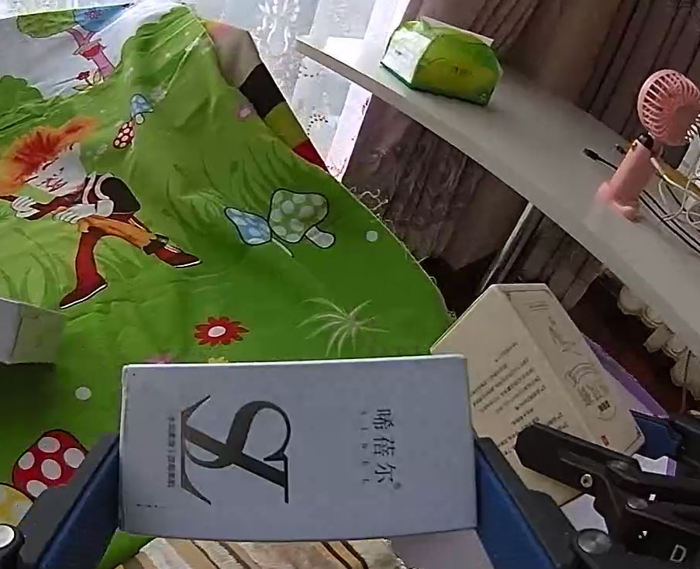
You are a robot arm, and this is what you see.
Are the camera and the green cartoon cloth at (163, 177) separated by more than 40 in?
no
